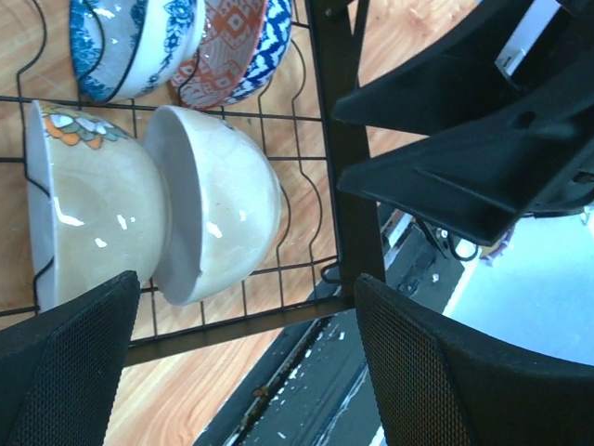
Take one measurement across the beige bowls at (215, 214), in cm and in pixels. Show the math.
Actual size ≈ 9.4 cm
Opposite edges: (208, 115), (221, 290)
Size in pixels = √((221 - 208)² + (290 - 115)²) = 175 px
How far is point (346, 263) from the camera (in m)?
0.361
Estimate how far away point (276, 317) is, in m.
0.304
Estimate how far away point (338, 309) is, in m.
0.313
